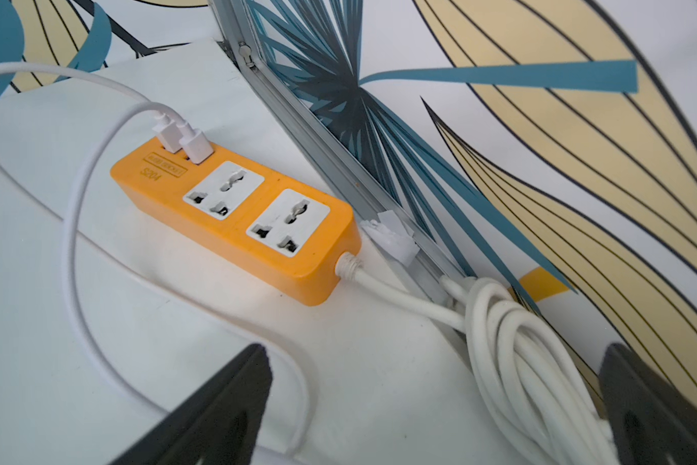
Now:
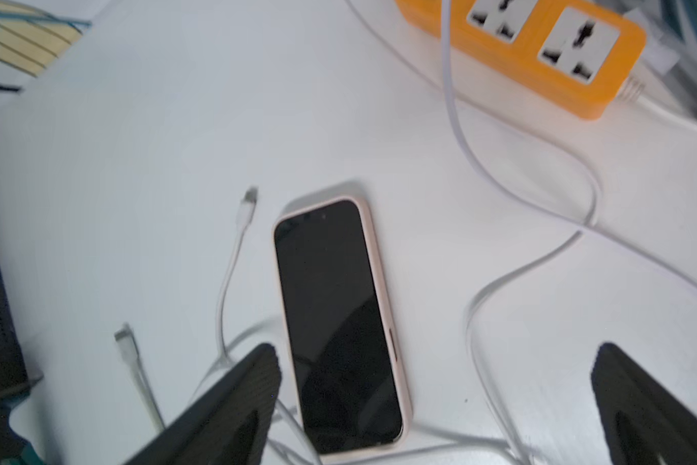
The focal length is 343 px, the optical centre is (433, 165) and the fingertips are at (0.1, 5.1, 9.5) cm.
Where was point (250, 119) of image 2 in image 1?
out of view
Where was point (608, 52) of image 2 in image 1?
[316, 226]
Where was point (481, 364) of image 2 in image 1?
out of view
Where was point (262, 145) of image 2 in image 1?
out of view
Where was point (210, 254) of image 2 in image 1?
out of view
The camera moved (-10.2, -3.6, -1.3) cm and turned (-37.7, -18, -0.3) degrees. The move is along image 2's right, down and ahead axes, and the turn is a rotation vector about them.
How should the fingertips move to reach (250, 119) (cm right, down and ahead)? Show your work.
Match in image 1: out of view, so can't triangulate
Estimated depth ≈ 28.4 cm
Right of the camera ≈ -15.1 cm
Down from the camera ≈ -3.5 cm
From the fingertips = (right, down, depth) - fingertips = (-15.1, -3.5, 28.4) - (0.1, 5.1, 9.5) = (-15.2, -8.6, 18.9) cm
Is that point where the fingertips would close? no
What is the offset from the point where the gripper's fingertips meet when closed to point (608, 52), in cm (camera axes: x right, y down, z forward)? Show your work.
Match in image 1: (316, 226)
Lens distortion: small
With the camera's turn undone = (316, 226) rotated by (37.7, 18, 0.3) degrees = (426, -14)
Disparity in x = 426 - 608 = -182 px
Pixels from centre = 426 - 433 = -7 px
Depth = (focal length · move right - pixels from centre · move ahead) / disparity = (343 · (-10.2) - (-7) · (-1.3)) / (-182) = (-3498.6 - 9.1) / (-182) = -3507.7 / (-182) = 19.3 cm
Right of the camera ≈ 9.8 cm
Down from the camera ≈ -5.9 cm
From the fingertips = (right, down, depth) - fingertips = (9.8, -5.9, 19.3) - (0.1, 5.1, 9.5) = (9.7, -11.0, 9.8) cm
Is that point where the fingertips would close? no
